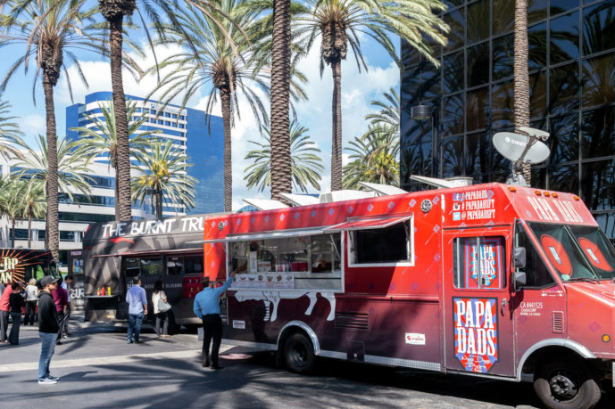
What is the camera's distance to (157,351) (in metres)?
14.8

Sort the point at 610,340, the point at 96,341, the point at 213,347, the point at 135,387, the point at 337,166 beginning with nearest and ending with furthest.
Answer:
the point at 610,340
the point at 135,387
the point at 213,347
the point at 96,341
the point at 337,166

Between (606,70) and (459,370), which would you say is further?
(606,70)

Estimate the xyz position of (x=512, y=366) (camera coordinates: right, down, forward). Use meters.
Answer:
(2.75, 2.19, 8.84)

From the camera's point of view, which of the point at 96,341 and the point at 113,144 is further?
the point at 113,144

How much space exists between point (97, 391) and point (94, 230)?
1333cm

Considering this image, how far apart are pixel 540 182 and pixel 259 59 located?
40.6 ft

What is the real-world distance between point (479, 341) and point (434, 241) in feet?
5.26

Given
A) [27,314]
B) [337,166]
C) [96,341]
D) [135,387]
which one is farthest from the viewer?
[337,166]

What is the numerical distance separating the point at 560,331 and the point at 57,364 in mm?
9380

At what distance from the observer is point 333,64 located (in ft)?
83.3

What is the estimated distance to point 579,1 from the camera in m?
24.1

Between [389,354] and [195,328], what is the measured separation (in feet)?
36.6

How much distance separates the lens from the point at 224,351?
1473 centimetres

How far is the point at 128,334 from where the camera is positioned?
16776mm

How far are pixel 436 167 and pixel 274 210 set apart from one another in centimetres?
1701

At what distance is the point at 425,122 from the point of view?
98.8ft

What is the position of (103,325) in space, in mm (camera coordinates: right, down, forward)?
(-7423, 4427, 23031)

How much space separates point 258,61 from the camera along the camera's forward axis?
27895mm

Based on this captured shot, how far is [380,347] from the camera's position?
10.4m

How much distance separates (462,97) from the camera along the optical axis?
92.7 feet

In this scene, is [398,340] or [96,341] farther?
[96,341]

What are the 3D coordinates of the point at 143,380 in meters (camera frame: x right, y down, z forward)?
(-2.78, 2.99, 10.70)
